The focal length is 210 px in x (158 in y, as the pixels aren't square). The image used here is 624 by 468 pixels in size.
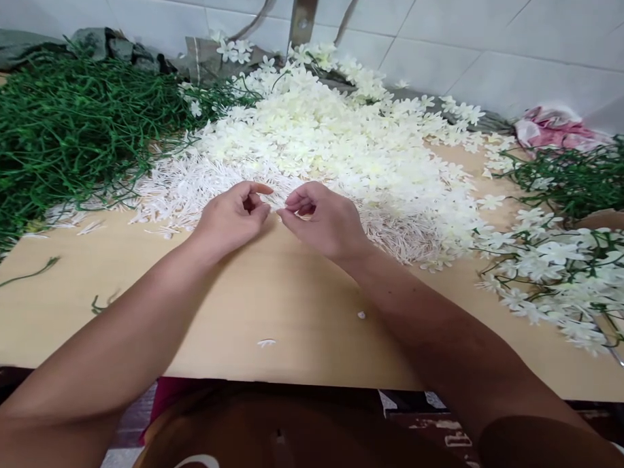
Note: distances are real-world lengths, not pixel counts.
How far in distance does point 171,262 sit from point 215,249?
0.040m

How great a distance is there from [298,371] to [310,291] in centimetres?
10.3

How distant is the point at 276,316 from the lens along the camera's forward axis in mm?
232

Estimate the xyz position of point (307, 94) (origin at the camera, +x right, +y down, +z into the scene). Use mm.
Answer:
(-8, -277, 332)

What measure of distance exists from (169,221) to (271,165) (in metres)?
0.171

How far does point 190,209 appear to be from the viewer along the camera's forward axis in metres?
0.262

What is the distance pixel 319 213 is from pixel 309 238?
1.30 inches

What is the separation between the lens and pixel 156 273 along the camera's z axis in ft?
0.559

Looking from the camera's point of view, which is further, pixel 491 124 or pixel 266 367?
pixel 491 124

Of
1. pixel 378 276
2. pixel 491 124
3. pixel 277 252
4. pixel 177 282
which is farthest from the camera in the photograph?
pixel 491 124

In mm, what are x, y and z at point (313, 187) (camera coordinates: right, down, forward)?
(1, -59, 208)

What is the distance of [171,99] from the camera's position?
12.42 inches

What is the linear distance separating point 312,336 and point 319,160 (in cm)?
32.0

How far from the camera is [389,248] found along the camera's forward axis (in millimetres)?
308

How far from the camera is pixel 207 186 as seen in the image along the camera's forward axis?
278mm

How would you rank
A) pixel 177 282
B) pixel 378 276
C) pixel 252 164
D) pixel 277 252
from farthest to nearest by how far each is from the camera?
pixel 252 164, pixel 277 252, pixel 378 276, pixel 177 282

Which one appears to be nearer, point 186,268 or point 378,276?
point 186,268

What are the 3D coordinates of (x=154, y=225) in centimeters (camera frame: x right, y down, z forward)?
(-20.0, -1.5, 24.8)

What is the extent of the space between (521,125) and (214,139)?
0.606 metres

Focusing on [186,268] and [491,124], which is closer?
[186,268]

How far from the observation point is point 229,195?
205mm

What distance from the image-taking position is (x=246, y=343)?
0.213 m

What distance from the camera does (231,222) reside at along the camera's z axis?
7.74 inches
